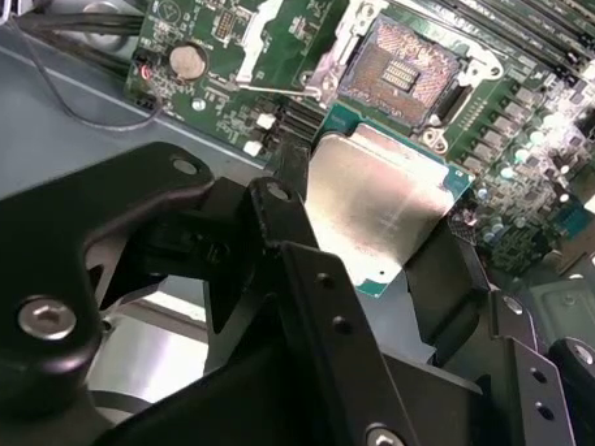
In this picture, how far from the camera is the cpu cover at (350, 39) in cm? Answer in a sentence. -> In this image, the depth of the cpu cover at (350, 39) is roughly 28.4 centimeters.
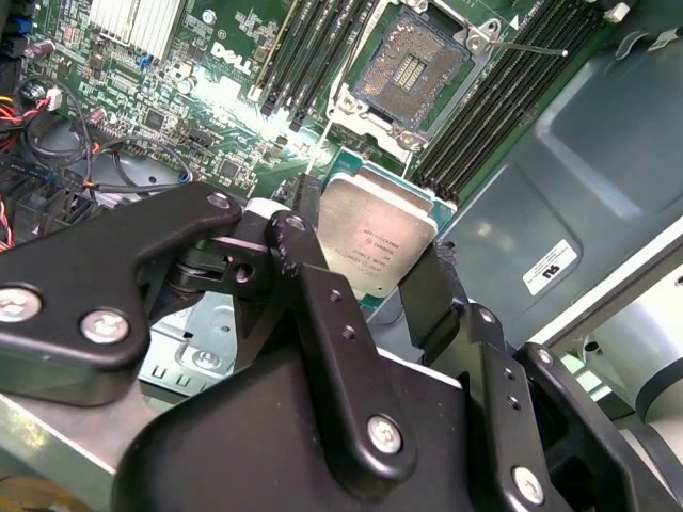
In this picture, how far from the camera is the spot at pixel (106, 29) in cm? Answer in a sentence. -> In this image, the depth of the spot at pixel (106, 29) is roughly 25.0 centimeters.
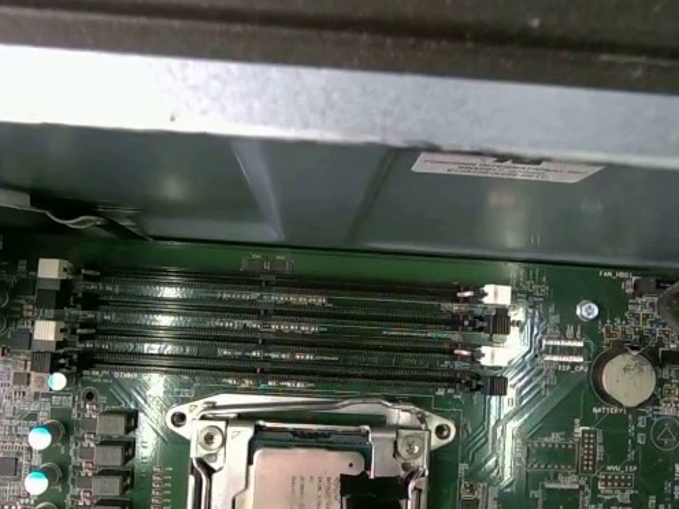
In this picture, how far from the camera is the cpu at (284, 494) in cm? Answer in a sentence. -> In this image, the depth of the cpu at (284, 494) is roughly 17.9 centimeters.
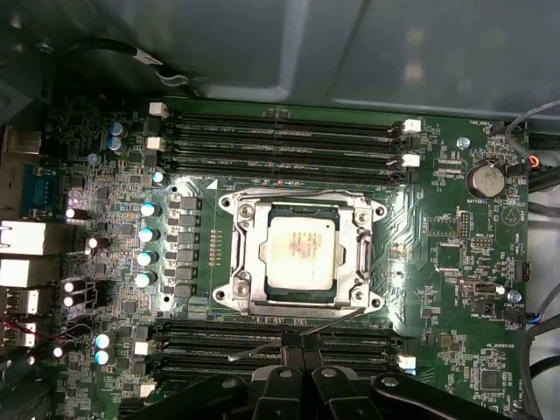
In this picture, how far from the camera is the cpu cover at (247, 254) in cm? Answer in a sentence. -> In this image, the depth of the cpu cover at (247, 254) is roughly 20.3 centimeters.
